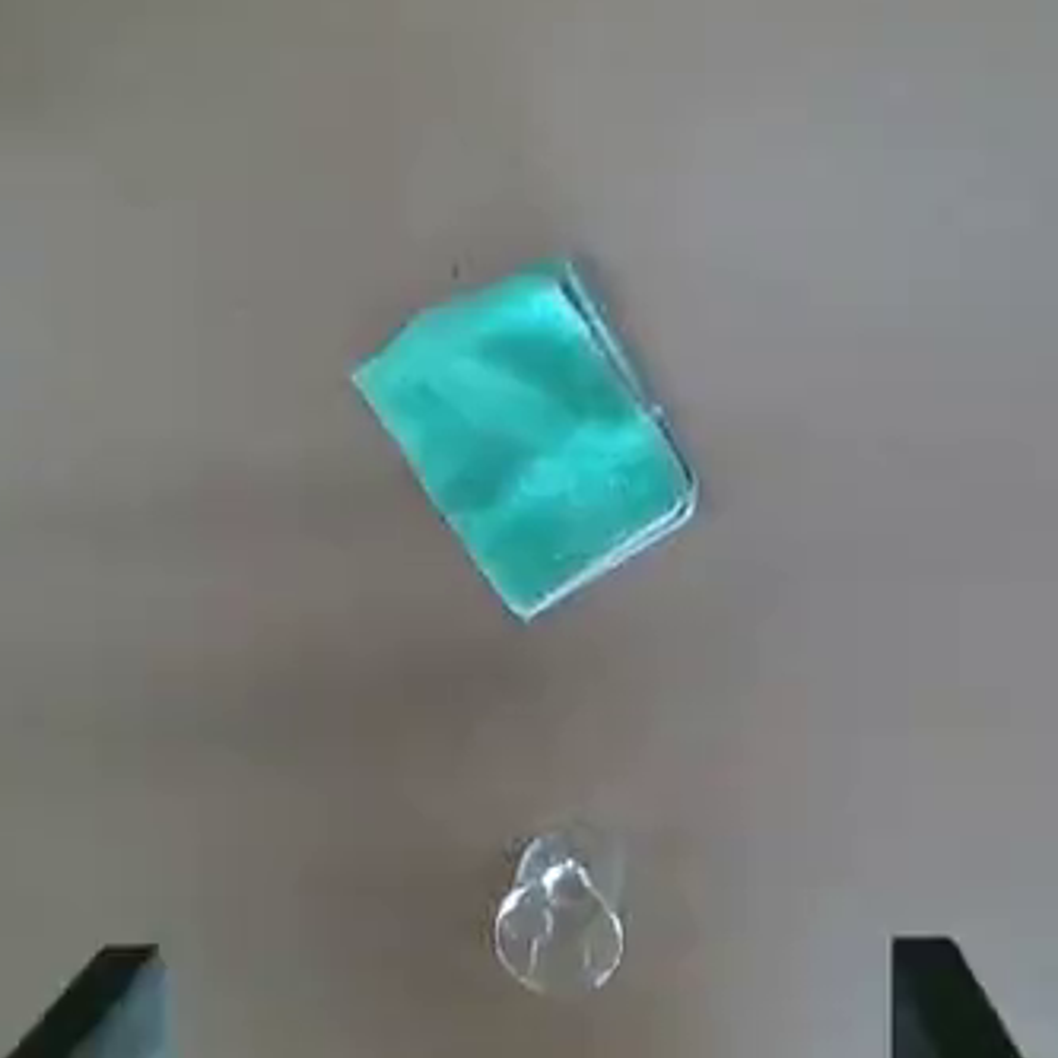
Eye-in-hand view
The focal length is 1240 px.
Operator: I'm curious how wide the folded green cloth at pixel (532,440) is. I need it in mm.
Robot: Something like 116 millimetres.
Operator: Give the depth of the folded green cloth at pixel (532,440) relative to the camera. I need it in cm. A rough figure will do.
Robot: The folded green cloth at pixel (532,440) sits about 59 centimetres away.
